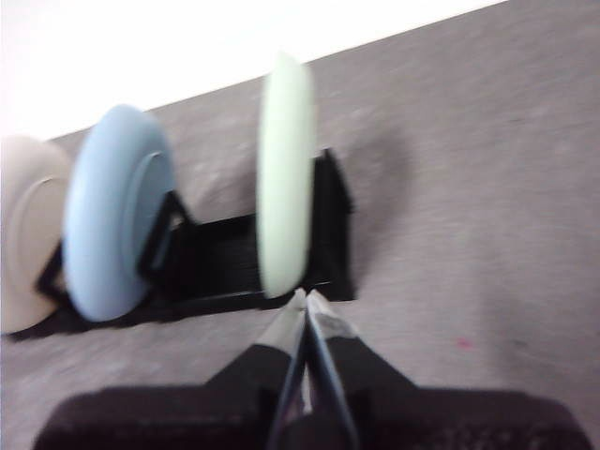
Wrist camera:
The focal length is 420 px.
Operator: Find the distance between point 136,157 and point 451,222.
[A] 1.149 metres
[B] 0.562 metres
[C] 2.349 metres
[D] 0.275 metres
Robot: D
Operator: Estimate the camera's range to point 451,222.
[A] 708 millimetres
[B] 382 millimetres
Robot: B
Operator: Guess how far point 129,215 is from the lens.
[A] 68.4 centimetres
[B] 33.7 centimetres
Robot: B
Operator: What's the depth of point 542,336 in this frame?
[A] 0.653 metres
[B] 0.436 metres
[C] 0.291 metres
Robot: C
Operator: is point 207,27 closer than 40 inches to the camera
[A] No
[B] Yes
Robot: B
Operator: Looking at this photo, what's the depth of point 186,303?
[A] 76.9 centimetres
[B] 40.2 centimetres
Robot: B
